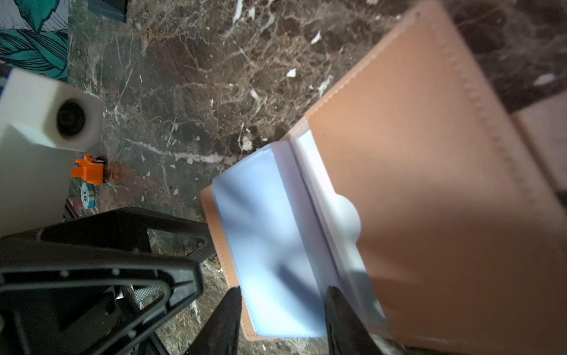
- Hey, which is nearer the camera, the spot at pixel (308, 144) or the spot at pixel (418, 196)? Answer in JSON.
- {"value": "spot at pixel (418, 196)"}
- Range to the tan pocket at (430, 184), in centimeters? Answer in JSON.
- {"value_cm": 7.2}
- How far is the blue sleeves at (269, 230) from me, looking through this camera, in centimeters? Answer in JSON.
- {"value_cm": 10.9}
- At what distance from the camera does the spot at pixel (206, 241) appear, in centimeters? Answer in JSON.
- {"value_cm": 15.1}
- farther from camera: the spot at pixel (150, 46) than the spot at pixel (252, 54)? Answer in JSON.
- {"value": true}
- Can you estimate how far the tan pocket at (430, 184) is from the blue sleeves at (269, 230), in centimeters? Answer in JSON.
- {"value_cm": 7.5}
- What distance separates the spot at pixel (473, 226) from the camera, in centimeters? Answer in JSON.
- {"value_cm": 6.7}
